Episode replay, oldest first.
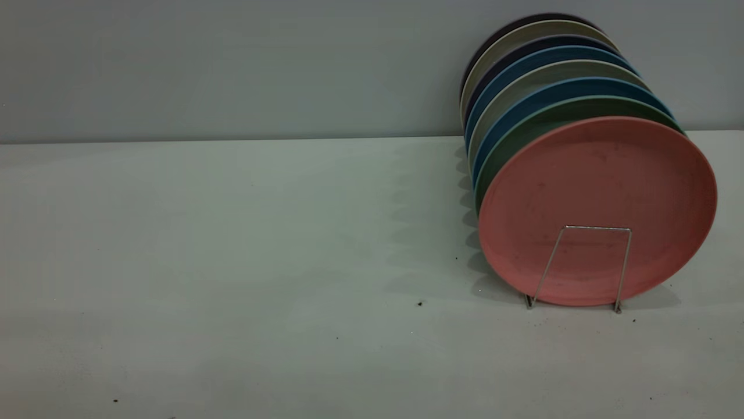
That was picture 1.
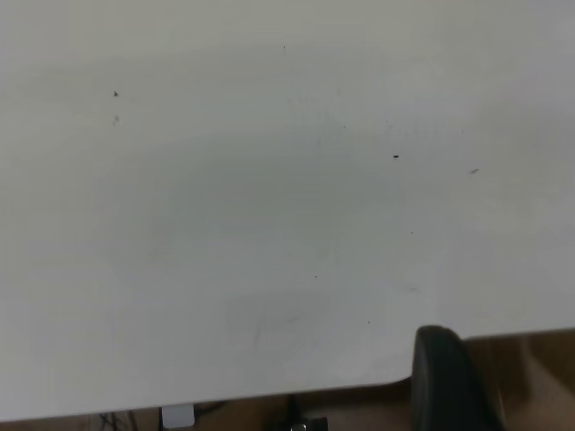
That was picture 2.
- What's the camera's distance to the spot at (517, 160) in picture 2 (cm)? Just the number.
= 39.7
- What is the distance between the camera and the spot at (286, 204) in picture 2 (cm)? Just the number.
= 38.3
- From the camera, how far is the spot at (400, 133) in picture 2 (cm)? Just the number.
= 39.7
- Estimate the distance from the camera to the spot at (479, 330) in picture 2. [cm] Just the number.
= 36.7
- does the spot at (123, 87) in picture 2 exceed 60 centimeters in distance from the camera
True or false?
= false
